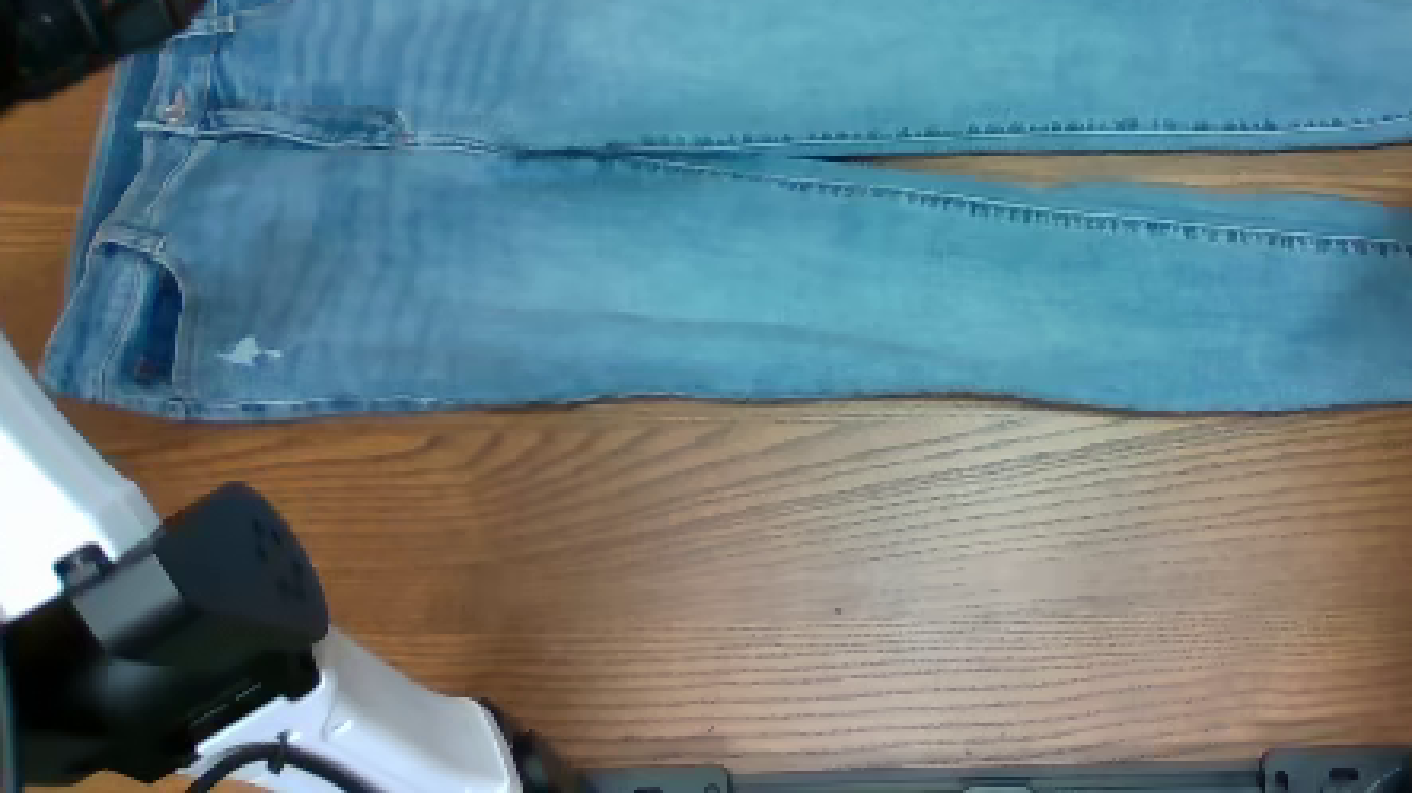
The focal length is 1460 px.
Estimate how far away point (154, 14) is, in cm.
56.3
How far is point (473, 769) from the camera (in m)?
0.646
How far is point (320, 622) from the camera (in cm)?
49.9
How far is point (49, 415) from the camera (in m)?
0.436
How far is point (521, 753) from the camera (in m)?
0.700
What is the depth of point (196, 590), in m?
0.415
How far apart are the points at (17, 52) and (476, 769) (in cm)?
35.4
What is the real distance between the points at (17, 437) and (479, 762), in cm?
31.1
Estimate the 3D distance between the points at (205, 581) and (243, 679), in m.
0.073
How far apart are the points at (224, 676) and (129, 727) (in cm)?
3.6
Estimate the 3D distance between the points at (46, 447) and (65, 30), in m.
0.198
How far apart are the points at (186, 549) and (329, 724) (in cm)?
14.5
